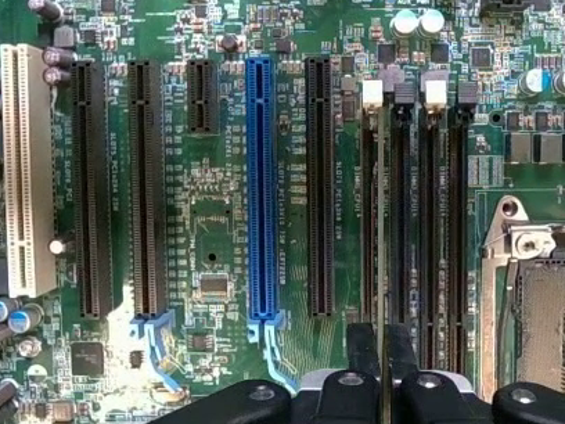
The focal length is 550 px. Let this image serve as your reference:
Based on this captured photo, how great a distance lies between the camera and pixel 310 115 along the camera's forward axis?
0.182 metres

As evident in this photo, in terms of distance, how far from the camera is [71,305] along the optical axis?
0.207 m

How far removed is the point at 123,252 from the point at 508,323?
0.141 m

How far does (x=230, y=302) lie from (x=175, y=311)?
0.067 ft

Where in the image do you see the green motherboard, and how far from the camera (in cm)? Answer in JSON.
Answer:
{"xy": [225, 250], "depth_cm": 20.0}

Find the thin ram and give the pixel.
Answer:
(381, 263)

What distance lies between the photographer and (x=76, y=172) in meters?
0.195

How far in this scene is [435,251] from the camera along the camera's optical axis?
0.621 feet

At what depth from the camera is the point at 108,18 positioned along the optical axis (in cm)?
19.6

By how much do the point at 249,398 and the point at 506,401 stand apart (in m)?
0.047

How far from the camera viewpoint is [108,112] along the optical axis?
0.651 feet

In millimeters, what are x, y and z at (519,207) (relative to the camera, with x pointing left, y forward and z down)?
(-84, 186, -2)

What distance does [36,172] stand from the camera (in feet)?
0.628

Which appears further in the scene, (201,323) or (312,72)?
(201,323)

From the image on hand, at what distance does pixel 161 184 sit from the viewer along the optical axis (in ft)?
0.638

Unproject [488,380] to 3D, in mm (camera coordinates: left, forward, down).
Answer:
(-74, 193, 61)

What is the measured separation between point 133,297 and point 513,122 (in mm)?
148

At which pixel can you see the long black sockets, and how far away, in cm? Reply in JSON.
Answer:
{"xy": [425, 223], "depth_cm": 18.8}
